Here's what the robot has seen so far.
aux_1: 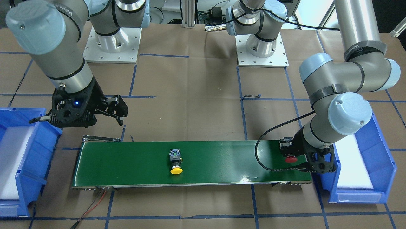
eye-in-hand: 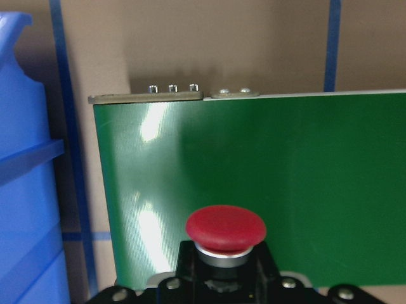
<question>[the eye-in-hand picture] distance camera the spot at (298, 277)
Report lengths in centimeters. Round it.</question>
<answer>23</answer>
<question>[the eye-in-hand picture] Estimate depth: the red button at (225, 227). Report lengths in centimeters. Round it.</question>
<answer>14</answer>
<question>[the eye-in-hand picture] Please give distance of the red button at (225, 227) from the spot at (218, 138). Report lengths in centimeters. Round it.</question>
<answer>8</answer>
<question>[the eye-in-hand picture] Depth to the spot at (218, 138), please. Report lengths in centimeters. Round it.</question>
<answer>21</answer>
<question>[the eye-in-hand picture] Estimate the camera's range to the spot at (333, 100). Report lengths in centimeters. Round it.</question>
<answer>20</answer>
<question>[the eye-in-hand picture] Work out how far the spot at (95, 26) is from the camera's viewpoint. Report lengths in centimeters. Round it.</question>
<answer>26</answer>
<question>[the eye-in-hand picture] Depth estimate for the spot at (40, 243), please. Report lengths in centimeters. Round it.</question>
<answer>26</answer>
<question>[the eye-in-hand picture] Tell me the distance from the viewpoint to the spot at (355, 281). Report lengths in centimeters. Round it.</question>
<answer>23</answer>
